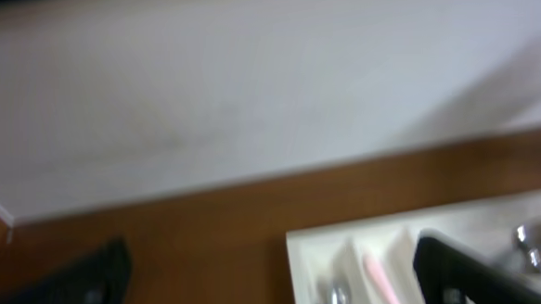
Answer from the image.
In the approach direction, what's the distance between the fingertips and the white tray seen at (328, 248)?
I'd say 259 mm.
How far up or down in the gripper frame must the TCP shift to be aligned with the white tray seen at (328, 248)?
It's 260 mm down in the gripper's frame.
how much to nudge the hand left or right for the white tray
It's 78 mm to the right.
